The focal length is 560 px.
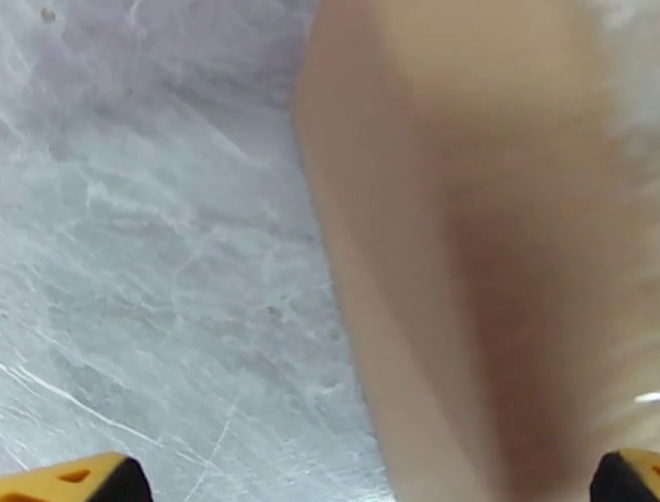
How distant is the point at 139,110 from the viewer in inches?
10.05

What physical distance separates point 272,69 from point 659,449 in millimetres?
231

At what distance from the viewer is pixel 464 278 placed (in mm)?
100

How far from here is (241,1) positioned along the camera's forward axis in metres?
0.260

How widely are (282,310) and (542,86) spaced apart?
0.610 feet

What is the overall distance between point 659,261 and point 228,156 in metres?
0.203

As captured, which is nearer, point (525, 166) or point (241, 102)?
point (525, 166)

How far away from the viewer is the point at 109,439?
10.01 inches

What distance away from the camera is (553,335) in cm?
10.1

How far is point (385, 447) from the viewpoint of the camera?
0.248m

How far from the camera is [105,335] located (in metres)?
0.254

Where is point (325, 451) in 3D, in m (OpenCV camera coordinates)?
(-0.004, 0.099, 0.264)

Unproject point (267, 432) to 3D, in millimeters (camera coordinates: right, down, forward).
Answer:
(-32, 89, 262)

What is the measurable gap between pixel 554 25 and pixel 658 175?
0.038 metres

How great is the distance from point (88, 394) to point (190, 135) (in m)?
0.138

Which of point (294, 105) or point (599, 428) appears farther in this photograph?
point (294, 105)

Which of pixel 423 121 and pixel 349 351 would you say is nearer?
pixel 423 121

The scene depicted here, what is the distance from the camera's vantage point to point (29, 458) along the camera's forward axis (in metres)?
0.250

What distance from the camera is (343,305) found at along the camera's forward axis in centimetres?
25.2

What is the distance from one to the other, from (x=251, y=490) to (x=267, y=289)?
104 mm

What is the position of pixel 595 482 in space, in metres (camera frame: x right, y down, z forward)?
(0.049, 0.045, 0.090)
